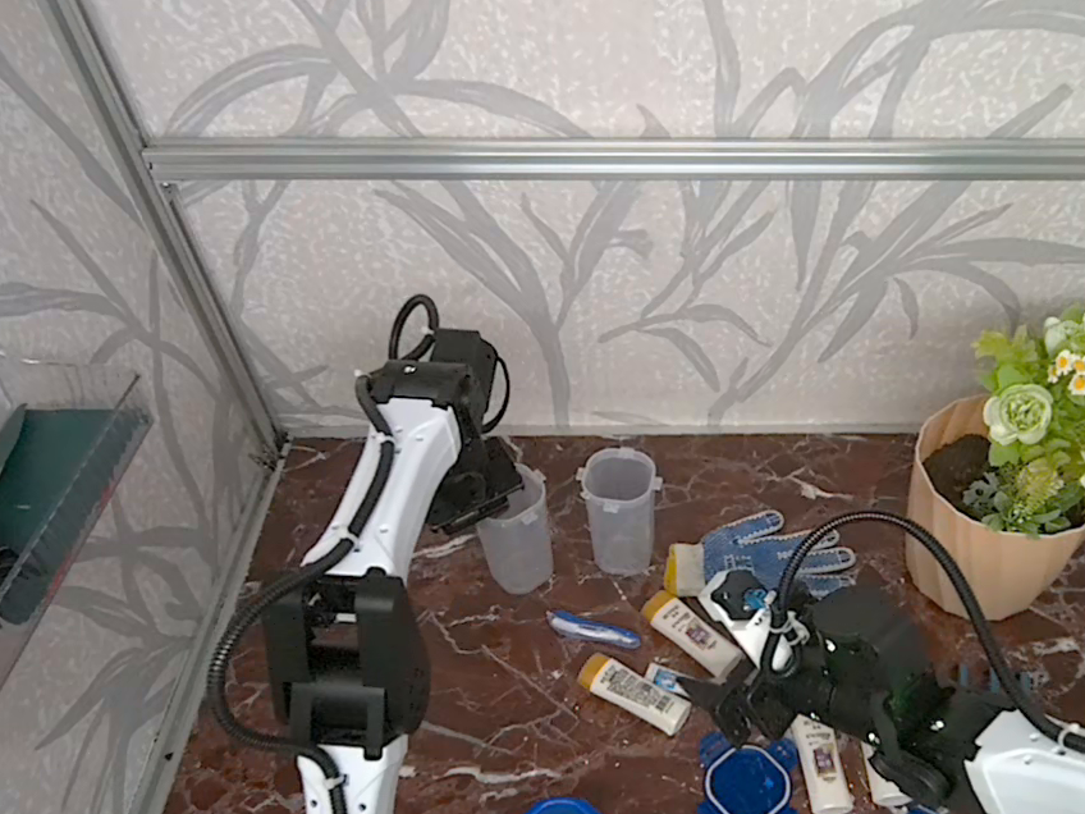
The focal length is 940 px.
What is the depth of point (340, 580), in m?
0.636
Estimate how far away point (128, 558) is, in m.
0.972
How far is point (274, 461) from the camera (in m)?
1.252
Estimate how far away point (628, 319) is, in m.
1.143
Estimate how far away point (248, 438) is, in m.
1.236
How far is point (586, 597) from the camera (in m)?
1.075
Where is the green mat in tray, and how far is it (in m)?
(44, 474), 0.777 m
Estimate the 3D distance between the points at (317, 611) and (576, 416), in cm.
64.6
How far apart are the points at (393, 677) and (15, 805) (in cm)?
44.8
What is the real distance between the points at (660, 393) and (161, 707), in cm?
68.6
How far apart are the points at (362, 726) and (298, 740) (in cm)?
4.3
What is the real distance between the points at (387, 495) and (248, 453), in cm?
67.6
